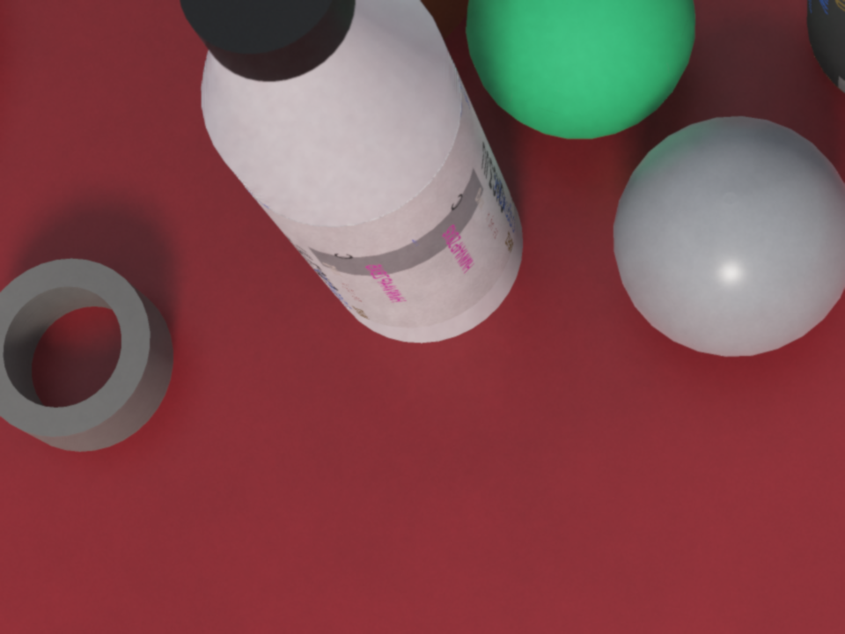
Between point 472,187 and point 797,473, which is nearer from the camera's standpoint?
point 472,187

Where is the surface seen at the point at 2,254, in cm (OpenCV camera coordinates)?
(-11.5, -1.7, 51.1)

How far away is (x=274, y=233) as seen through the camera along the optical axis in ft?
1.63

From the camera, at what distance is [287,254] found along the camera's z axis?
0.49m

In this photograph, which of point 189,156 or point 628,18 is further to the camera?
point 189,156

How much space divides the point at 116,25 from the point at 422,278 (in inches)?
5.67

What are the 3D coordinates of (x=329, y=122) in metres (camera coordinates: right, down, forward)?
(-0.018, -0.037, 0.358)

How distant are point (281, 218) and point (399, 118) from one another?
44mm

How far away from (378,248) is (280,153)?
1.88 inches

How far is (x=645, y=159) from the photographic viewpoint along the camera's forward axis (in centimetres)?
44.0

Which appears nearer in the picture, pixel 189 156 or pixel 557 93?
pixel 557 93

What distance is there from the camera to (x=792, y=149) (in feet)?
1.40

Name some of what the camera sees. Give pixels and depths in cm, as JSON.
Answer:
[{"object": "ball", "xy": [732, 236], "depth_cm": 41.6}]

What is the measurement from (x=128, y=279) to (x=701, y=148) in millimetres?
164

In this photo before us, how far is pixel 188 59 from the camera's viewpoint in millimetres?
516

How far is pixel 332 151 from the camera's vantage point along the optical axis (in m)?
0.36

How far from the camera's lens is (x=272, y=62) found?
0.34 m

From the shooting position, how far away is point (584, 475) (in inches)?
18.29
